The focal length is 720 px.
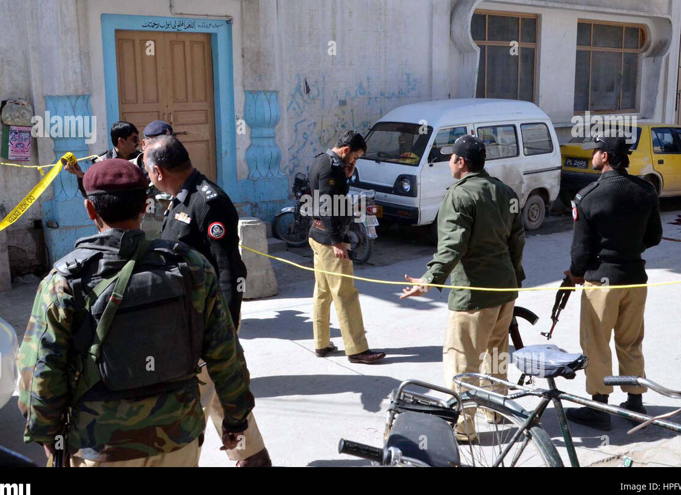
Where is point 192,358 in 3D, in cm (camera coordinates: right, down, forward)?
(-55, 41, 270)

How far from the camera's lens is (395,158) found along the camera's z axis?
1057 cm

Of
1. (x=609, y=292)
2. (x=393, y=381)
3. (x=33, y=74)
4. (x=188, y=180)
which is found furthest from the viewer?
(x=33, y=74)

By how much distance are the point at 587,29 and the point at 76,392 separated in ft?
54.9

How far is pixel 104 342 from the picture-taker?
8.21 ft

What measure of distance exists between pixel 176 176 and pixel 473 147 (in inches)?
74.4

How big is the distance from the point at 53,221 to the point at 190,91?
9.01 feet

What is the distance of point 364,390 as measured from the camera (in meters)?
5.59

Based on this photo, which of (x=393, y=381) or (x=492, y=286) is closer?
(x=492, y=286)

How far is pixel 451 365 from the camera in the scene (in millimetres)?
4662

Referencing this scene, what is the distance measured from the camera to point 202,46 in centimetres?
1029

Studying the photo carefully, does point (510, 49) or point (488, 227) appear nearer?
point (488, 227)

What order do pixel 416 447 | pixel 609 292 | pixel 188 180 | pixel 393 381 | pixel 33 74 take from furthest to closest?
pixel 33 74 > pixel 393 381 > pixel 609 292 > pixel 188 180 > pixel 416 447

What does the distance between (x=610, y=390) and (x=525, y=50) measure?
11.9m

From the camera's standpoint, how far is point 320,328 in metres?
6.23

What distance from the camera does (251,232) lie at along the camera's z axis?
7.91 m

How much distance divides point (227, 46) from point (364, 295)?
14.8 feet

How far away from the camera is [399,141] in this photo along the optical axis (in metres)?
10.8

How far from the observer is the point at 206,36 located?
1031cm

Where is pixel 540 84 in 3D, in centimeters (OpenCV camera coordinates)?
(434, -355, 1574)

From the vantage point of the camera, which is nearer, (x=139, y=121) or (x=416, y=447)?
(x=416, y=447)

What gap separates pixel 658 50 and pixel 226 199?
1761 centimetres
